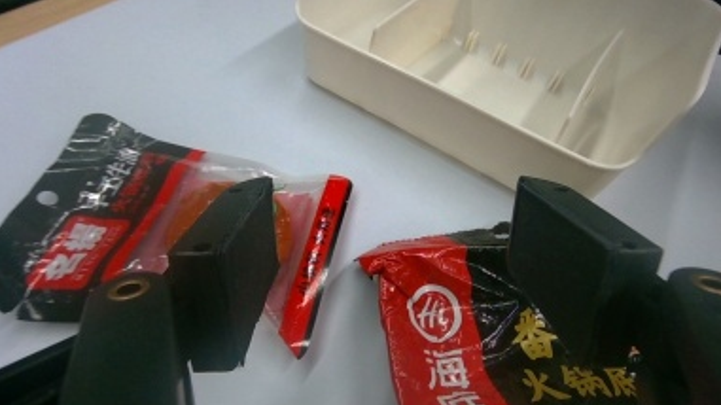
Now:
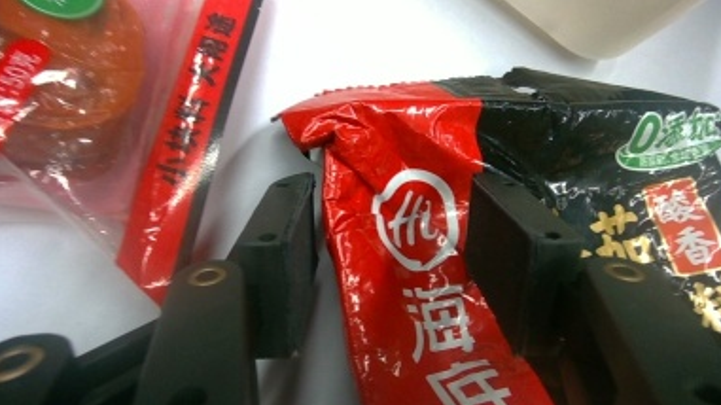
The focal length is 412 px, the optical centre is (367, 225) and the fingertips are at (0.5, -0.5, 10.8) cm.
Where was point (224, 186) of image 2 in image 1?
[328, 295]
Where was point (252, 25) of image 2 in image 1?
[343, 211]
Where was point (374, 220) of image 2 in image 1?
[408, 312]
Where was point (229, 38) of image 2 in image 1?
[331, 219]
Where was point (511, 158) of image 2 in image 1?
[495, 276]
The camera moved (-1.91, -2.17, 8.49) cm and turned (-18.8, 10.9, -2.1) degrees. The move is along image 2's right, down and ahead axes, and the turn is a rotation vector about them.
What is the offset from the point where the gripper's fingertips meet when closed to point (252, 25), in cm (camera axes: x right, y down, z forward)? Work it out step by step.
In image 1: (343, 211)
Lens distortion: small
With the camera's turn undone = (343, 211) rotated by (18.8, -10.9, 2.1) degrees = (260, 63)
Disparity in y = 63 − 25 = 38 px
Pixels from centre = 63 − 225 = -162 px
Depth = (focal length × move down − pixels from centre × move ahead) / disparity = (412 × (-2.17) − (-162) × 8.49) / 38 = (-894.04 − (-1375.38)) / 38 = 481.34 / 38 = 12.7 cm
Right of the camera = (x − centre x) × depth / focal length = (252 − 367) × 12.7 / 412 = -3.5 cm
Down from the camera = (y − centre y) × depth / focal length = (25 − 225) × 12.7 / 412 = -6.2 cm
Offset = (right, down, depth) − fingertips = (-3.5, -6.2, 12.7) − (0.5, -0.5, 10.8) = (-4.0, -5.7, 1.9) cm
Would closing now pinch that exact spot? no
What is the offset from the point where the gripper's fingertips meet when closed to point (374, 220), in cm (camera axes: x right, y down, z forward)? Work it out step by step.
In image 1: (408, 312)
Lens distortion: small
With the camera's turn undone = (408, 312) rotated by (18.8, -10.9, 2.1) degrees = (328, 175)
Disparity in x = 328 − 374 = -46 px
Pixels from centre = 328 − 367 = -39 px
Depth = (focal length × move right − pixels from centre × move ahead) / disparity = (412 × (-1.91) − (-39) × 8.49) / (-46) = (-786.92 − (-331.11)) / (-46) = -455.81 / (-46) = 9.9 cm
Right of the camera = (x − centre x) × depth / focal length = (374 − 367) × 9.9 / 412 = 0.2 cm
Down from the camera = (y − centre y) × depth / focal length = (220 − 225) × 9.9 / 412 = -0.1 cm
Offset = (right, down, depth) − fingertips = (0.2, -0.1, 9.9) − (0.5, -0.5, 10.8) = (-0.3, 0.4, -0.9) cm
Would closing now pinch that exact spot? yes
